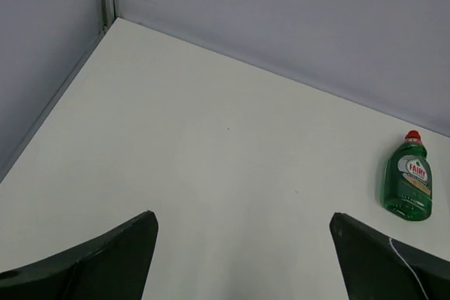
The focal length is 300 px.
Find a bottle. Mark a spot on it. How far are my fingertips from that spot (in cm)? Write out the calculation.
Where the fingertips would meet: at (245, 221), depth ≈ 14.9 cm
Bottle: at (407, 186), depth ≈ 52.6 cm
Forward = object depth - fingertip depth = 52.6 - 14.9 = 37.7 cm
Right of the fingertips ≈ 27.9 cm
Down from the fingertips ≈ -1.1 cm
Straight-line distance = √(forward² + right² + down²) = √(37.7² + 27.9² + (-1.1)²) = 46.9 cm
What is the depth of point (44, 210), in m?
0.382
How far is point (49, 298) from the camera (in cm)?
6.8
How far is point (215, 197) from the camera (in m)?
0.462
